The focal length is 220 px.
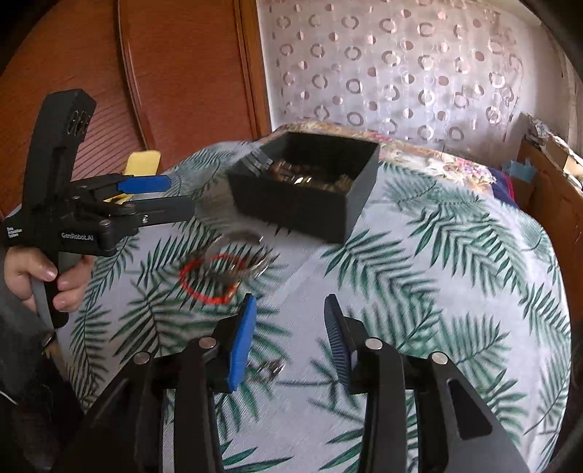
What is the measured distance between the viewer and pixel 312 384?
0.119 meters

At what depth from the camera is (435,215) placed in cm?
21.4

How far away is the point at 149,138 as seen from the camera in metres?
0.720

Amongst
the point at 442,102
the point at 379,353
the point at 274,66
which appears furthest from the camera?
the point at 274,66

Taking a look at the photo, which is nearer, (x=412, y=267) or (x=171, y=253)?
(x=412, y=267)

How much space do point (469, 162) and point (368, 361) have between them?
1424mm

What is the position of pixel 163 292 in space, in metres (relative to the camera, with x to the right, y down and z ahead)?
(-0.118, 0.044, 0.181)

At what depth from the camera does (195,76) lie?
0.773 meters

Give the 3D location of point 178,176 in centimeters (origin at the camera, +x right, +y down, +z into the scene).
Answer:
(-20.5, -12.7, 36.2)

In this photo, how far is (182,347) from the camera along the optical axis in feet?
0.467

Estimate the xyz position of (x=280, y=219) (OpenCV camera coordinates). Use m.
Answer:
(-0.010, -0.025, 0.217)

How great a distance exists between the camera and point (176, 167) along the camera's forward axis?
0.397 m

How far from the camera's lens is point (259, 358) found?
0.442 feet

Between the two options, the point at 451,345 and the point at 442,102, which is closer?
the point at 451,345

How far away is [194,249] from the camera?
216 mm

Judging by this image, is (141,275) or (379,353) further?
(141,275)

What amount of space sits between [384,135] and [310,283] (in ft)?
6.654

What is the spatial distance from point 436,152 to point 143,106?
147.8cm

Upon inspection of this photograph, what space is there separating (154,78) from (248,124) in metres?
0.692

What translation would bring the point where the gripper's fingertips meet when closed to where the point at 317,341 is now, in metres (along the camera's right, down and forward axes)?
(0.017, 0.028, 0.011)

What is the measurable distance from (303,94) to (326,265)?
218.7 centimetres

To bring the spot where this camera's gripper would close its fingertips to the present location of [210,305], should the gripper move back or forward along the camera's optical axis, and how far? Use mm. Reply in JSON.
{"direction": "forward", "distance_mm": 38}

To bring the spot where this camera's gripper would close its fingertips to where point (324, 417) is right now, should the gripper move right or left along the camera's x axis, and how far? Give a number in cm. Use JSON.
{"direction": "right", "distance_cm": 1.9}

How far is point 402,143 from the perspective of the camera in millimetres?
1098

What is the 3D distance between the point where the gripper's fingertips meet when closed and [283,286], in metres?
0.046

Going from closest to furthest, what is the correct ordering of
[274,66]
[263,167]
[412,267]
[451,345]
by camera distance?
1. [451,345]
2. [412,267]
3. [263,167]
4. [274,66]

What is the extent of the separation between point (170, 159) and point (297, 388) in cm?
103.8
